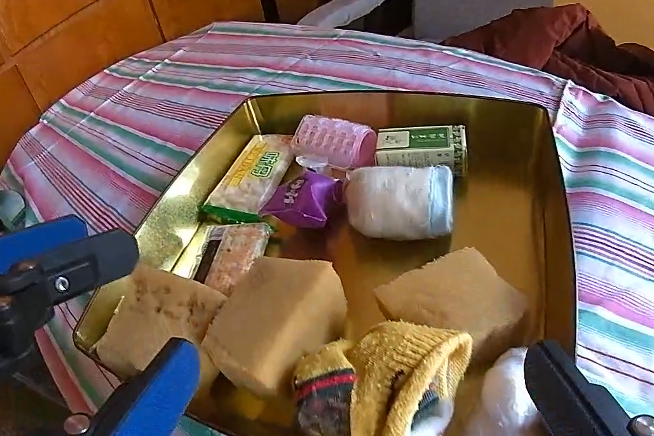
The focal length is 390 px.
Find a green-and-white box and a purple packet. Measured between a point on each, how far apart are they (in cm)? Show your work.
Green-and-white box: at (424, 147), depth ~ 29.4 cm
Purple packet: at (303, 197), depth ~ 27.2 cm
Gap in the image plane ~ 9.8 cm
Depth gap = 29.4 - 27.2 = 2.2 cm
Distance = sqrt(gap in the image plane**2 + depth gap**2) = sqrt(9.8**2 + 2.2**2) = 10.0 cm
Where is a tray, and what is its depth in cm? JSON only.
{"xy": [560, 226], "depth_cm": 20.9}
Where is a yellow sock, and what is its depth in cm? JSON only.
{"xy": [401, 391], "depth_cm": 14.2}
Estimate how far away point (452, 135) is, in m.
0.296
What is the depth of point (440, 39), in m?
0.951
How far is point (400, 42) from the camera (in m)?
0.510
